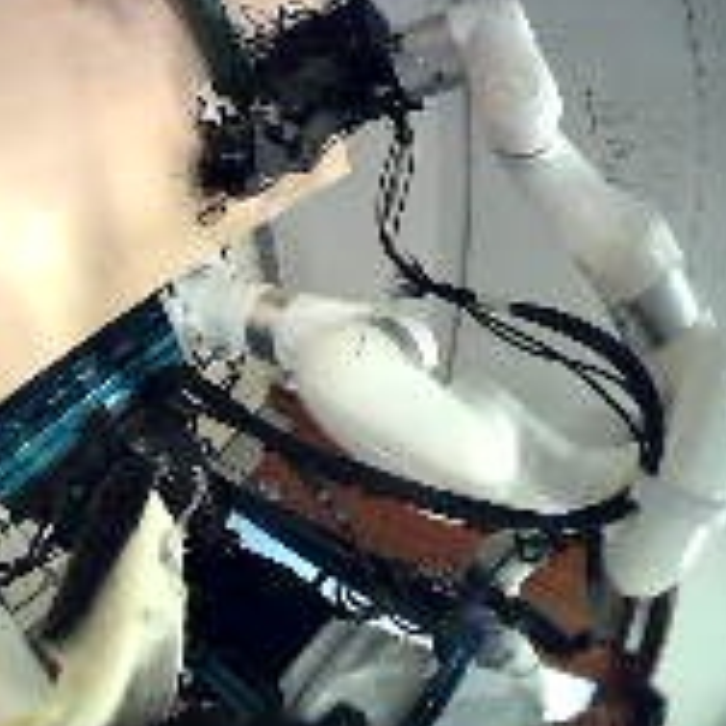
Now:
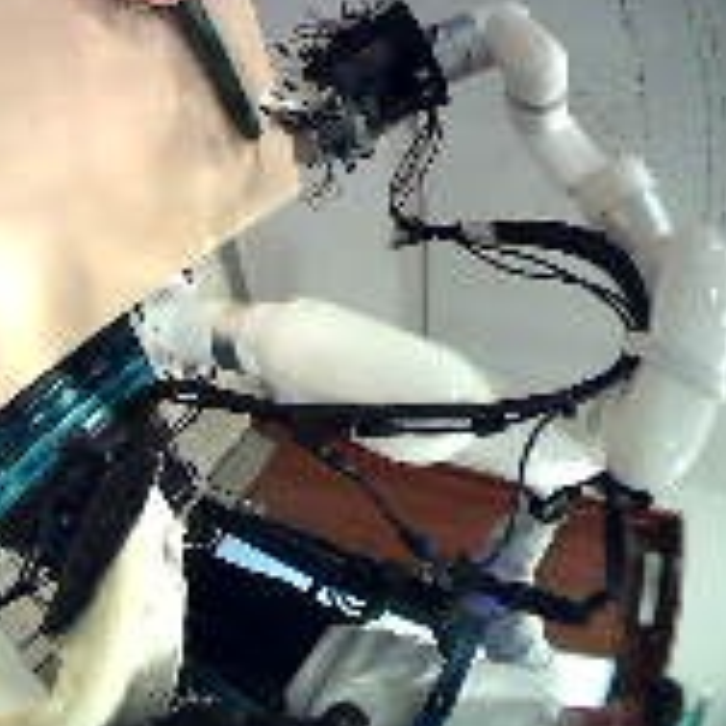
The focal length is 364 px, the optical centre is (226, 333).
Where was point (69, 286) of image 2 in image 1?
[98, 261]
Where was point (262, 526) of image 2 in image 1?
[270, 509]
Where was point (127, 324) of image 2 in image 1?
[155, 303]
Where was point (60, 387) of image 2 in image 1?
[80, 367]
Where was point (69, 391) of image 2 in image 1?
[90, 371]
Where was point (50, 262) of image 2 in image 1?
[78, 234]
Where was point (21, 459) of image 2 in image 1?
[37, 436]
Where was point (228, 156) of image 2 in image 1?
hidden
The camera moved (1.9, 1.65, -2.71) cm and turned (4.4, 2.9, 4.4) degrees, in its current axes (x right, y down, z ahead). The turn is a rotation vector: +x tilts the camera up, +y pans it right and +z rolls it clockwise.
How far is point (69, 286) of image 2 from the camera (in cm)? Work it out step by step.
Match in image 1: (98, 261)
Lens distortion: too large to triangulate
Depth ≈ 38.2 cm
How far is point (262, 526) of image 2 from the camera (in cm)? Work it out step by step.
Match in image 1: (270, 509)
Lens distortion: too large to triangulate
Depth ≈ 74.4 cm
